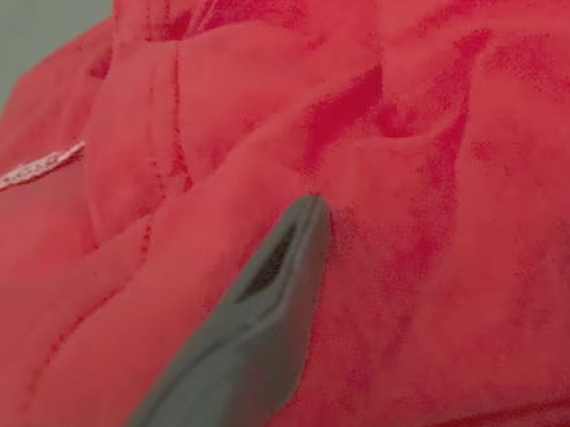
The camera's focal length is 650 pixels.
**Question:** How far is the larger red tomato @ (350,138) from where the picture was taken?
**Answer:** I don't see any larger red tomato in this image.

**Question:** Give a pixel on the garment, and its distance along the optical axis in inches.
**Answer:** (422,21), 5.3 inches

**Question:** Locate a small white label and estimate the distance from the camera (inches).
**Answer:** I'd need a view that shows the small white label, and this one doesn't.

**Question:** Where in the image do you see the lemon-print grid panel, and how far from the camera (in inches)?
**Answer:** I don't see any lemon-print grid panel in this image.

